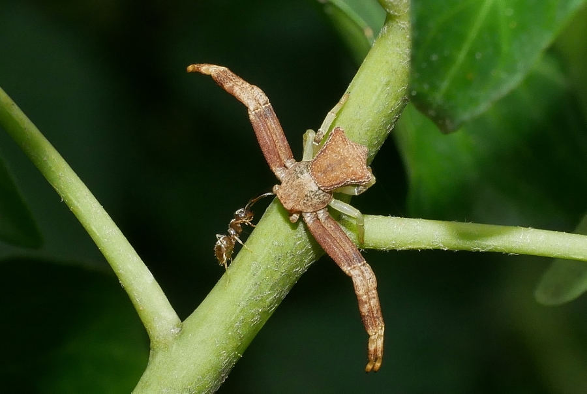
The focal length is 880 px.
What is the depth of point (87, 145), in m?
0.07
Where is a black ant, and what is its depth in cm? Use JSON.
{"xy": [235, 232], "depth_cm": 5.7}
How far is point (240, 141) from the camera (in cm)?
7.5
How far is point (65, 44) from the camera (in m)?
0.07
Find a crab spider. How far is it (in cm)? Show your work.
Position in the image: (315, 189)
Endpoints: (221, 66), (380, 364)
Size in pixels = √((380 - 221)² + (364 - 66)²) = 338 px
Actual size ≈ 1.7 cm
Depth = focal length · actual size / size in pixels = 880 · 1.7 / 338 = 4.4 cm
